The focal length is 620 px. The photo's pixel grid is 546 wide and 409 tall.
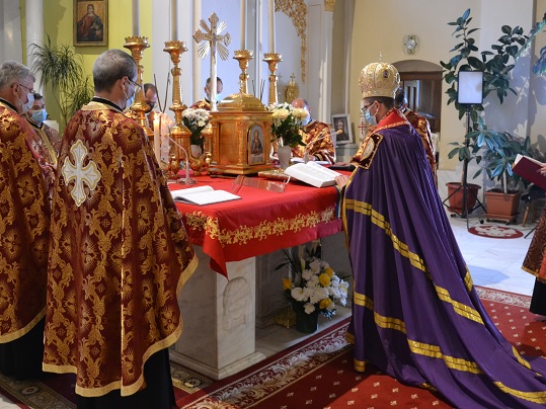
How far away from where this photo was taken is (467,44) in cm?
993

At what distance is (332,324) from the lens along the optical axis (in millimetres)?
5060

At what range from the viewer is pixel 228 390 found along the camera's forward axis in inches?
155

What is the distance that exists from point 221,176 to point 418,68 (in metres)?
8.54

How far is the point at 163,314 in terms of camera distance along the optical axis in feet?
10.7

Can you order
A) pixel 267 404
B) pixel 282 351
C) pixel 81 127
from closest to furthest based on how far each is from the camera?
pixel 81 127
pixel 267 404
pixel 282 351

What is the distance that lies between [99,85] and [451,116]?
9.36 meters

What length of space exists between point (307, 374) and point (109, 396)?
1397 mm

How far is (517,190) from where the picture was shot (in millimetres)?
10169

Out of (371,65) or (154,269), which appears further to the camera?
(371,65)

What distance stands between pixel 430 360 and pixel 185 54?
6.46 metres

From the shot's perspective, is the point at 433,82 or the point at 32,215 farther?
the point at 433,82

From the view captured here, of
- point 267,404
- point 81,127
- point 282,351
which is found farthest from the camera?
point 282,351

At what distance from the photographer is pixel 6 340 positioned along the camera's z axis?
3823 mm

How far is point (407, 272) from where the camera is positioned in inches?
158

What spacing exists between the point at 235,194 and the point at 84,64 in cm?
717

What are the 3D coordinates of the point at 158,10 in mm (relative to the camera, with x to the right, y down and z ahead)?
(-1672, -2838, 9158)

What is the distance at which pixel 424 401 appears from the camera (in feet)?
12.4

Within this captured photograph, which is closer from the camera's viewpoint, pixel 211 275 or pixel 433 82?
pixel 211 275

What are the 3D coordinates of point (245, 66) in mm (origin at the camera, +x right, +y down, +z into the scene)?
(-217, -1099, 4952)

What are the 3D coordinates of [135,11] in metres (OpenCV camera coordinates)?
(-0.92, -1.28, 4.17)

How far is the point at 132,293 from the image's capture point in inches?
124

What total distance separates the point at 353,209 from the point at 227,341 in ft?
4.00
